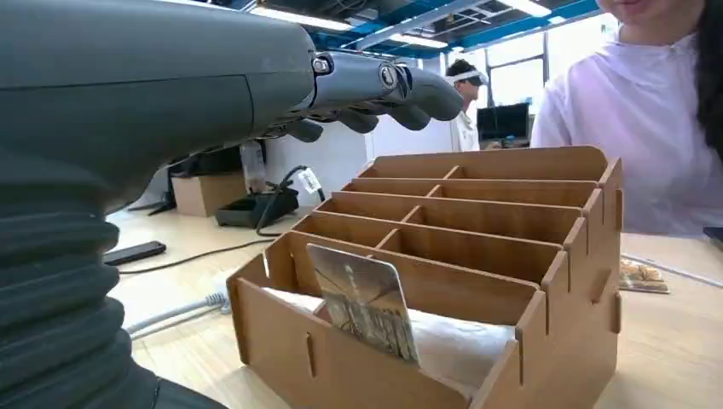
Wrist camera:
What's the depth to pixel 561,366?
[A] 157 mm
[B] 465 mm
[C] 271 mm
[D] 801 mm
[A] 157 mm

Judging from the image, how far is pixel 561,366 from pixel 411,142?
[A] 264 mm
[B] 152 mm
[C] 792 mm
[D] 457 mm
[D] 457 mm

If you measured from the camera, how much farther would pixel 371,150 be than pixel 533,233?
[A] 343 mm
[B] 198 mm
[A] 343 mm

